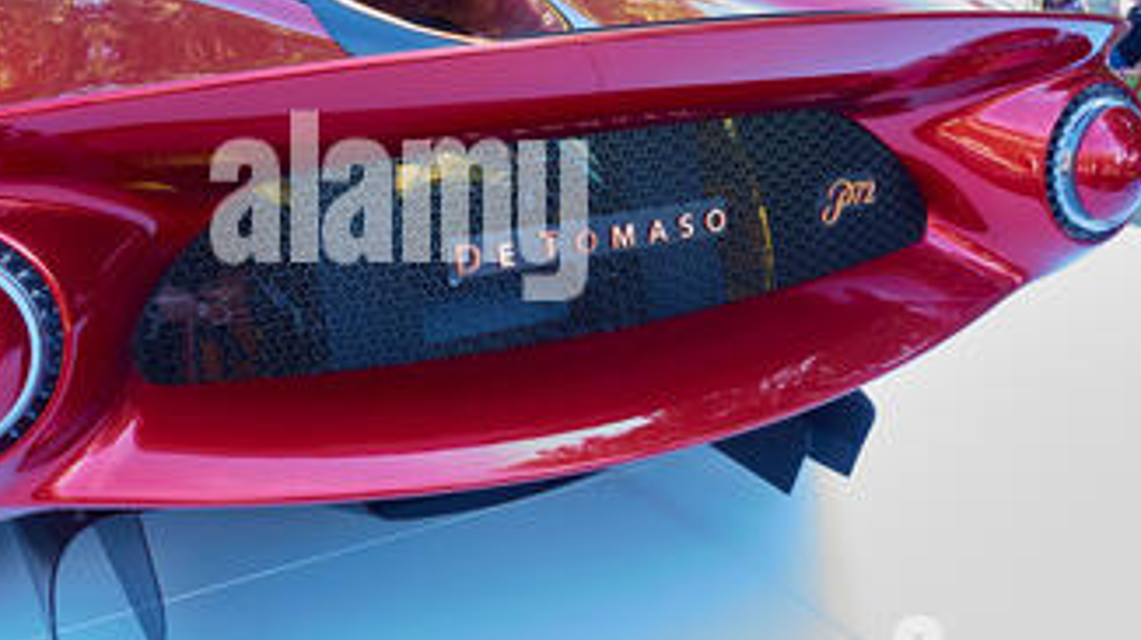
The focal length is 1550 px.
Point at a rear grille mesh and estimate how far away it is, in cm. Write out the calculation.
Pixel: (631, 183)
Endpoints: (141, 351), (904, 176)
Size in pixels = sqrt((904 - 141)^2 + (351 - 176)^2) = 783 px
Actual size ≈ 94.3 cm
Depth = focal length * actual size / size in pixels = 1550 * 94.3 / 783 = 186.7 cm
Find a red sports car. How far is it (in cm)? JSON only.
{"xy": [414, 159], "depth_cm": 161.0}
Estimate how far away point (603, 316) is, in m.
1.88
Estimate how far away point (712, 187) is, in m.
1.90
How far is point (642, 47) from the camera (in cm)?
160.4
